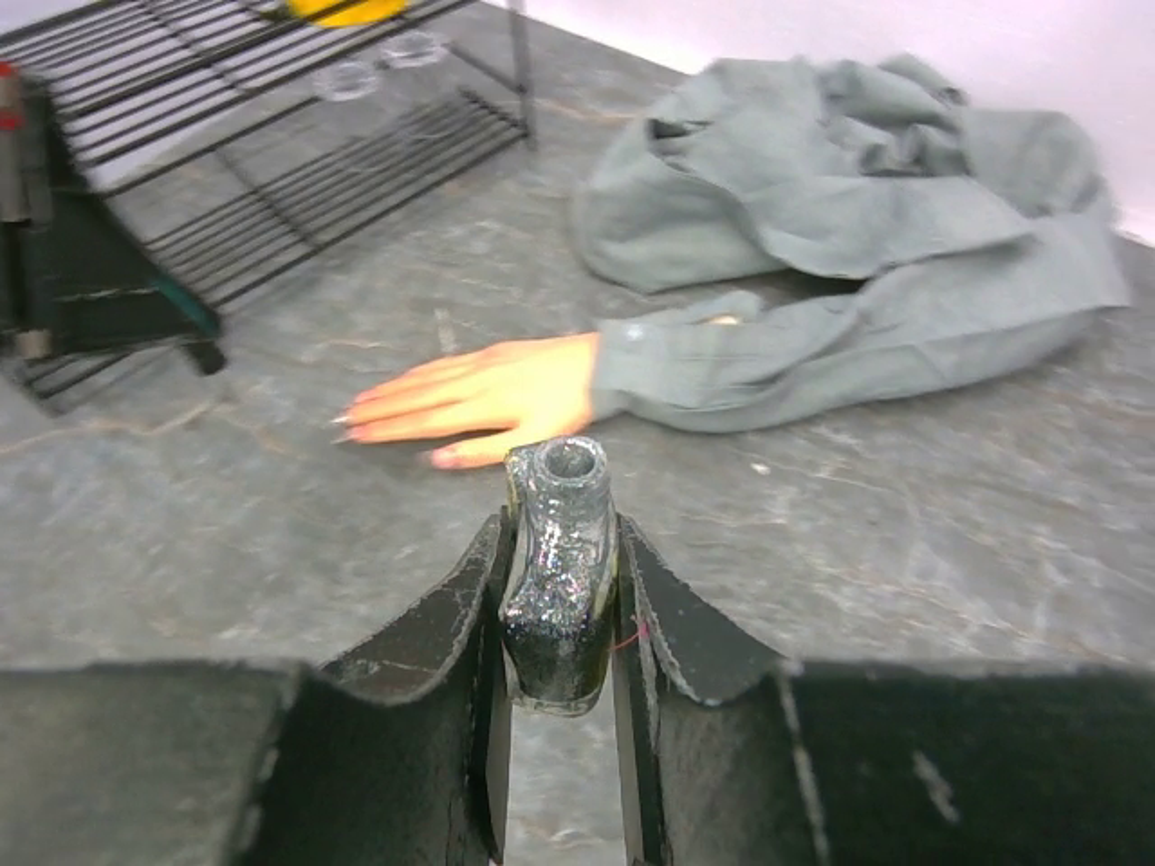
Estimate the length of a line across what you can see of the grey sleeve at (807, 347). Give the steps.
Physical span ≈ 34.1 cm
Edges: (594, 398), (1119, 274)
Apparent span = √((1119 - 594)² + (398 - 274)²) = 539 px
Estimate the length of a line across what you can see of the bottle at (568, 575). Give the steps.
Physical span ≈ 1.6 cm
Edges: (513, 573), (614, 578)
Apparent span = √((614 - 513)² + (578 - 573)²) = 101 px
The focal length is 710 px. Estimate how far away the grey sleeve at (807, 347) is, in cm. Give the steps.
Distance = focal length × physical span / apparent span = 710 × 34.1 / 539 = 44.9 cm
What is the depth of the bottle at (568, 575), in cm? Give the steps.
Distance = focal length × physical span / apparent span = 710 × 1.6 / 101 = 11.2 cm
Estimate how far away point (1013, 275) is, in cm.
44.2
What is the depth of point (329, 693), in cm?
3.4
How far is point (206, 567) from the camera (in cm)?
41.1
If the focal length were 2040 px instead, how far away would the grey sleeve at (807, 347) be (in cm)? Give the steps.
Distance = focal length × physical span / apparent span = 2040 × 34.1 / 539 = 129.1 cm
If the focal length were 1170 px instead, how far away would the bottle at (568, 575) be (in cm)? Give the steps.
Distance = focal length × physical span / apparent span = 1170 × 1.6 / 101 = 18.5 cm
